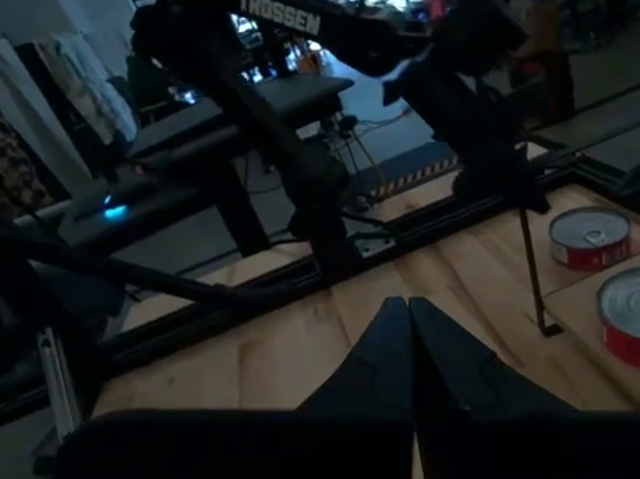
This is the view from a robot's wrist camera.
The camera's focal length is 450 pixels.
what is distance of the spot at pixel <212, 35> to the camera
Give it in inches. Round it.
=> approx. 20 in
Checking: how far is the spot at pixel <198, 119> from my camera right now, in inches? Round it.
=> approx. 44 in
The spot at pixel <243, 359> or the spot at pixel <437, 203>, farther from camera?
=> the spot at pixel <437, 203>
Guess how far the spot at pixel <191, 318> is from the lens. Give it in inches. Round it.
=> approx. 26 in
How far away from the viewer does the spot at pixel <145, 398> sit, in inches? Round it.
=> approx. 23 in
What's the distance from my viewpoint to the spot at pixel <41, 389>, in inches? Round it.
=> approx. 26 in
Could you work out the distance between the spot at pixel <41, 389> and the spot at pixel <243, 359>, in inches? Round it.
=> approx. 12 in
